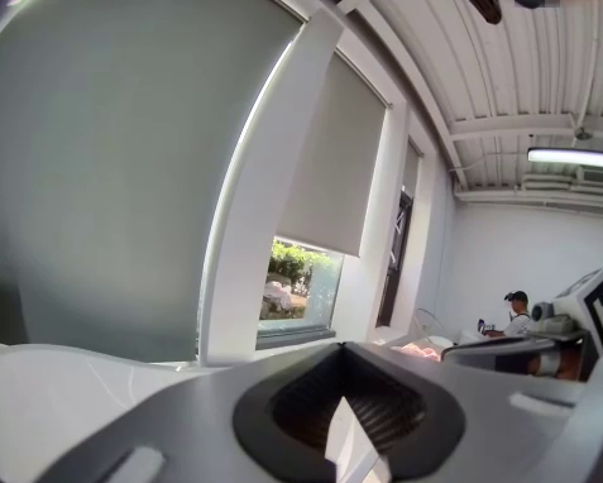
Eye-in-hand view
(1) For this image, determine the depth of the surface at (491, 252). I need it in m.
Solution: 1.939 meters
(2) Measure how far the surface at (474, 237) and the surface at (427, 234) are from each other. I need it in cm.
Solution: 136.3 centimeters
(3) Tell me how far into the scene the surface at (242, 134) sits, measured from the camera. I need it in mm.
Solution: 819 millimeters
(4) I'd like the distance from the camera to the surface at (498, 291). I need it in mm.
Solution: 1748 millimeters
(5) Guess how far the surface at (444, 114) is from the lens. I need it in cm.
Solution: 150.4 centimeters
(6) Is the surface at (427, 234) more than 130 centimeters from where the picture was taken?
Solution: yes
